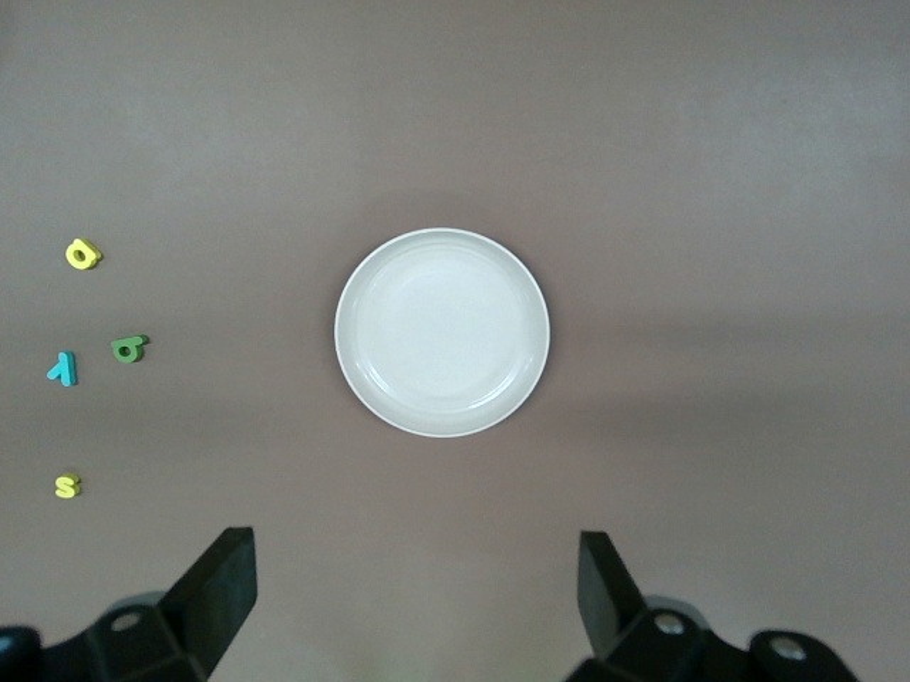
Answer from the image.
What is the remaining forward travel for the fingers to reach the beige plate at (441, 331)? 14.6 inches
